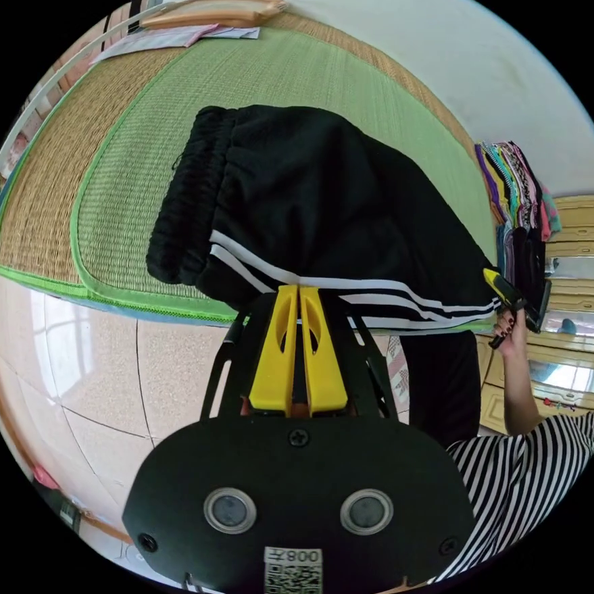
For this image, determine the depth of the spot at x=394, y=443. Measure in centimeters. About 4.3 centimeters.
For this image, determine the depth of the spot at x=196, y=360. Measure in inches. About 28.9 inches.
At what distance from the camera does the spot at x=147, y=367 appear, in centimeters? About 65.5 centimeters.
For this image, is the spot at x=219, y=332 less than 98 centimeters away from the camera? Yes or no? Yes.
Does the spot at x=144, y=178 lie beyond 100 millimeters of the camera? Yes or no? Yes.
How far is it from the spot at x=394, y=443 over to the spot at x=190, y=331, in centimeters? About 83.7 centimeters.
